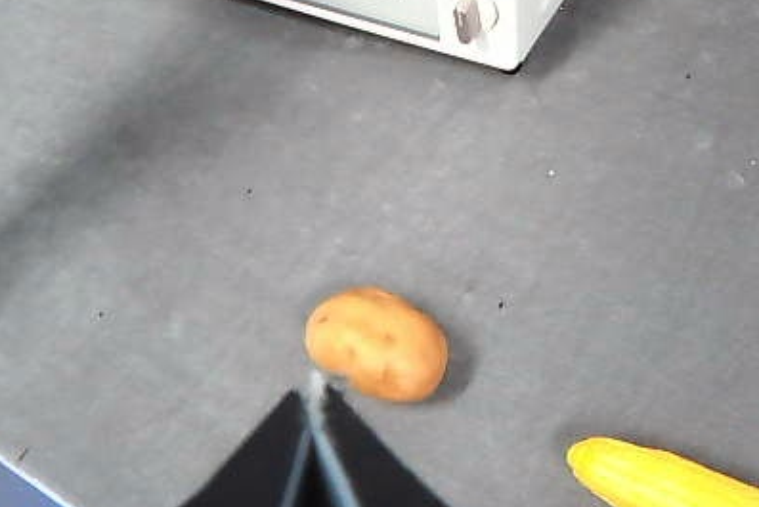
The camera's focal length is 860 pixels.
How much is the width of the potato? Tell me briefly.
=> Just about 6.0 centimetres.
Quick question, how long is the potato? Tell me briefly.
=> About 8.7 centimetres.
